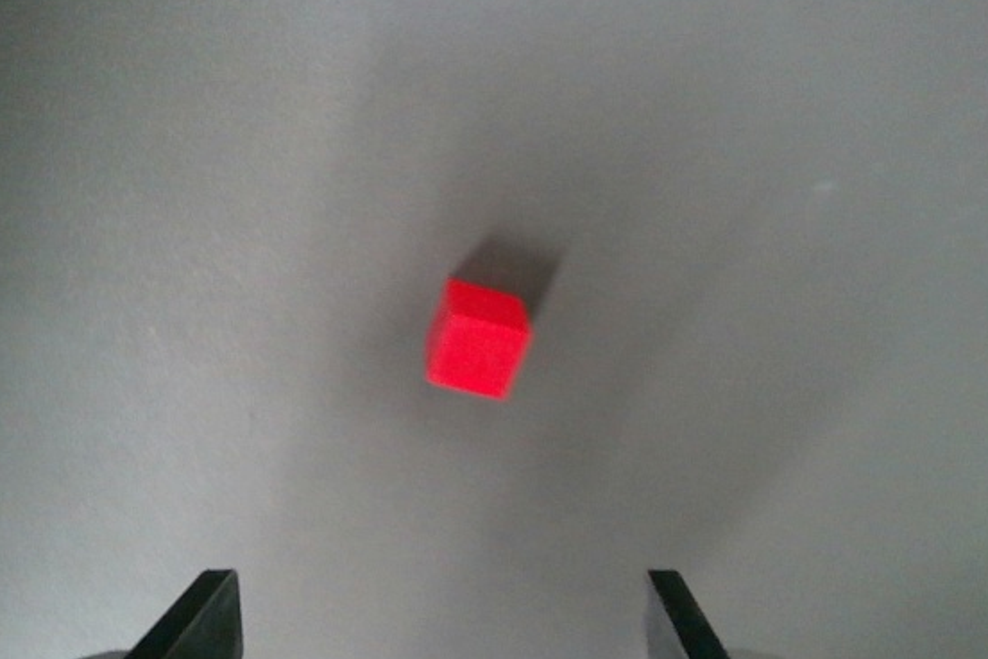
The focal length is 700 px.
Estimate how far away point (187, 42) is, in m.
0.251
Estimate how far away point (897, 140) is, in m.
0.290
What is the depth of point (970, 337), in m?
0.346
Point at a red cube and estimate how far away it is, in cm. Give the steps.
Position in the image: (482, 332)
Edges: (464, 391), (493, 291)
Size in pixels = sqrt((493 - 464)^2 + (391 - 291)^2) = 104 px
Physical size: about 4.5 cm
Depth = focal length * physical size / size in pixels = 700 * 4.5 / 104 = 30.3 cm
